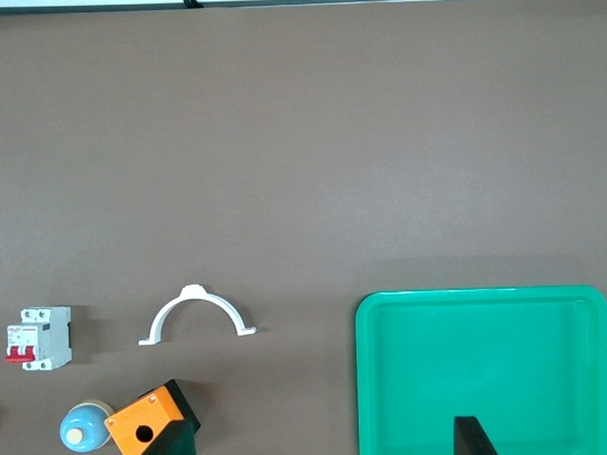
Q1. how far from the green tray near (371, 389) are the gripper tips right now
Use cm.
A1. 43.2

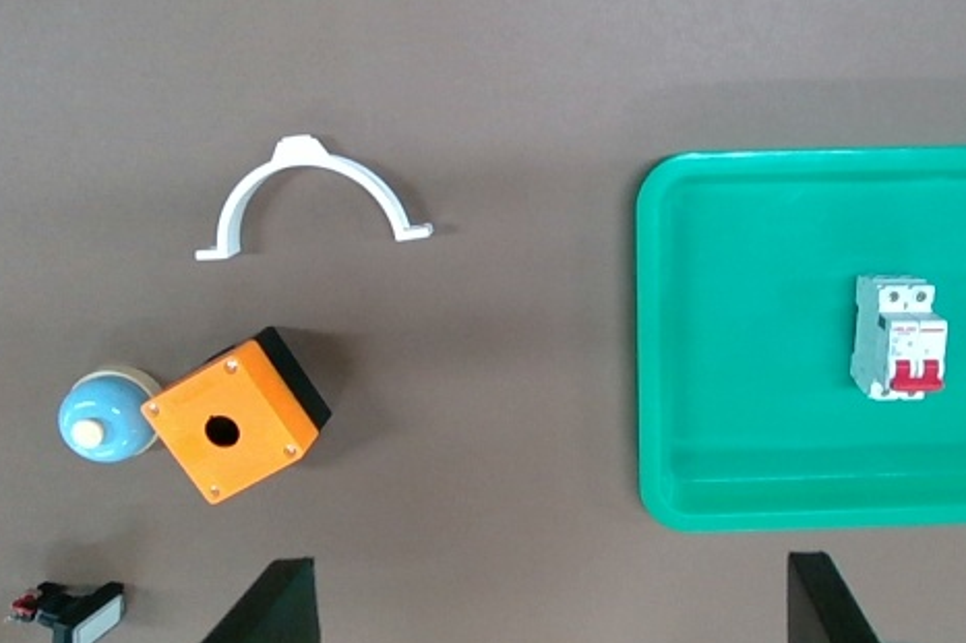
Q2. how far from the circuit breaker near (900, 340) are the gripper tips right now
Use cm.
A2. 37.8

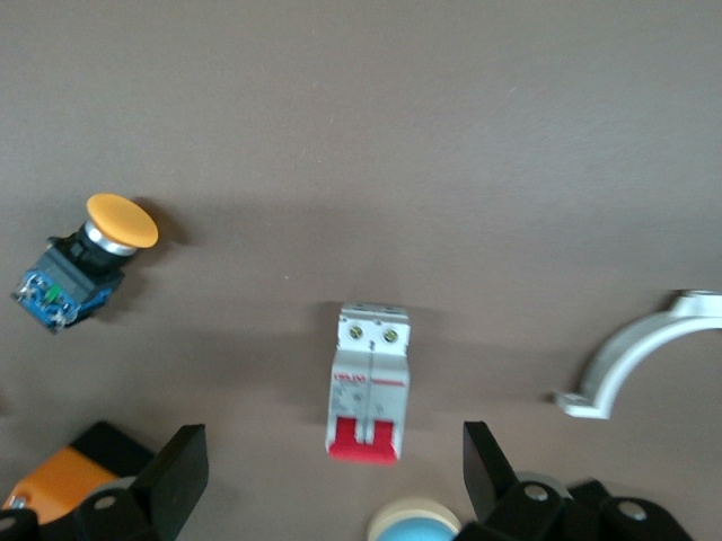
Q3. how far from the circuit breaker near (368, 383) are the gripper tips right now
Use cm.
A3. 4.2

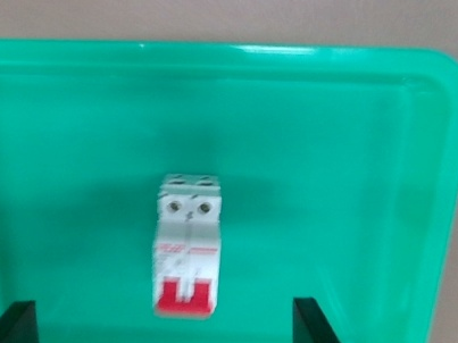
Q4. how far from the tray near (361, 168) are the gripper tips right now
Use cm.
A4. 18.6

